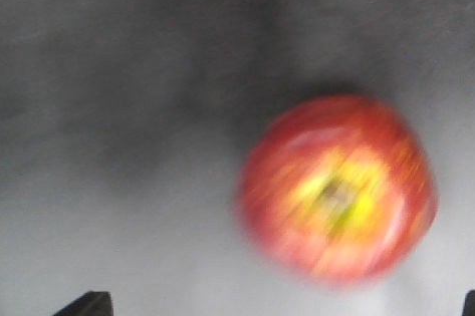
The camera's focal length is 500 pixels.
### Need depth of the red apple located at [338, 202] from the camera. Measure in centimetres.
Roughly 15.2 cm.

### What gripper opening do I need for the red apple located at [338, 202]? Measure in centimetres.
Roughly 6.2 cm.

